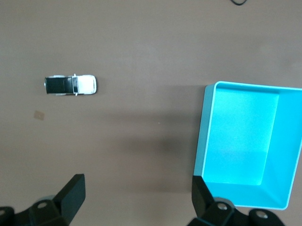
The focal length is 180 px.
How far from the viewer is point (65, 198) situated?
11.5 centimetres

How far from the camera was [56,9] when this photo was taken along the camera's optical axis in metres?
0.486

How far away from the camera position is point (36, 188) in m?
0.564

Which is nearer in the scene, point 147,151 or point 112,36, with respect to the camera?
point 112,36

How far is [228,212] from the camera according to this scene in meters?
0.099

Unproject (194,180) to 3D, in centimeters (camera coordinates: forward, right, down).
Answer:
(13.9, 3.2, 5.1)

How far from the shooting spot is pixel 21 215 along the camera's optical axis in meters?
0.106

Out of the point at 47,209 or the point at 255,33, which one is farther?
the point at 255,33

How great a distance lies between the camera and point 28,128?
21.02 inches

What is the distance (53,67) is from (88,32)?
5.42 inches

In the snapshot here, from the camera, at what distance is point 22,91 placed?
51.8 cm

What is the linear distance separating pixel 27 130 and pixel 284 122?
738mm

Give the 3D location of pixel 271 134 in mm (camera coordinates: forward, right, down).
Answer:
(546, 359, 61)

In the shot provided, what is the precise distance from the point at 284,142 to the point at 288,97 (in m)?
0.126

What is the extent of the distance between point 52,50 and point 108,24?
17.1cm

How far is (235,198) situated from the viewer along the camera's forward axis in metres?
0.506
